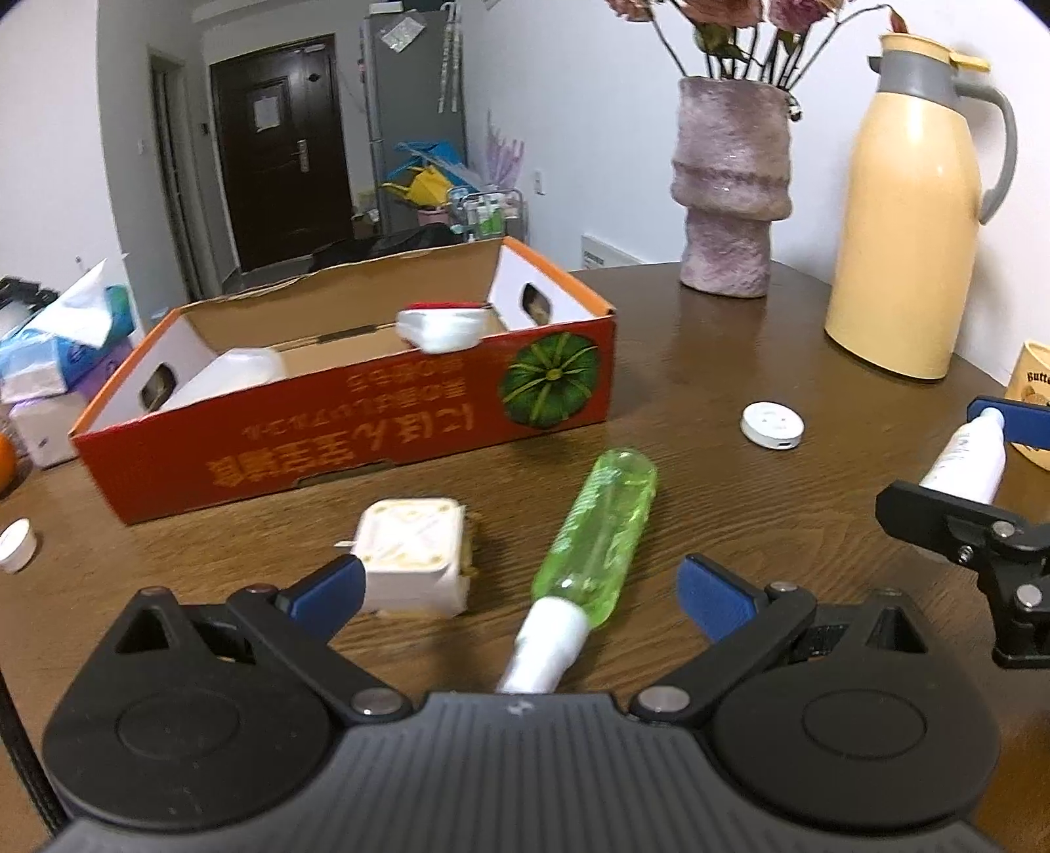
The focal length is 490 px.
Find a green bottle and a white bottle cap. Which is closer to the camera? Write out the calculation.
Green bottle: at (577, 584), depth ≈ 16.8 cm
White bottle cap: at (771, 424), depth ≈ 27.2 cm
Compare the depths: 16.8 < 27.2
Closer: green bottle
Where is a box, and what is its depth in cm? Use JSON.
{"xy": [359, 398], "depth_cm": 23.6}
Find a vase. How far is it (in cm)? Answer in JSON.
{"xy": [734, 137], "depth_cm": 37.6}
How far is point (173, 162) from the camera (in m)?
2.465
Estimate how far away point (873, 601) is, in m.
0.079
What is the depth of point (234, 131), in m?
3.133
